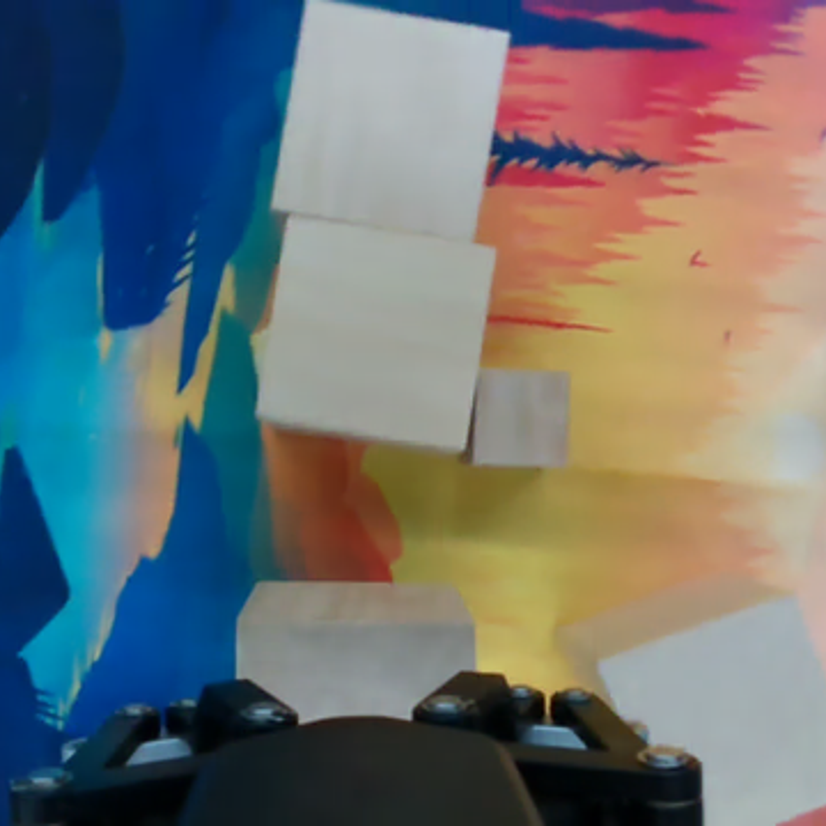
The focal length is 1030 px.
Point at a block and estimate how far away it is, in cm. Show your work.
Location: (395, 72)
Endpoints: (288, 103), (491, 137)
Span in the image = sqrt((491 - 288)^2 + (137 - 103)^2) = 206 px
Actual span ≈ 5.9 cm
Depth = focal length * actual span / span in the image = 1030 * 5.9 / 206 = 29.5 cm
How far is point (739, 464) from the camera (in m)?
0.352
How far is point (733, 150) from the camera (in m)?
0.355
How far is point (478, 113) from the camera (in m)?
0.297
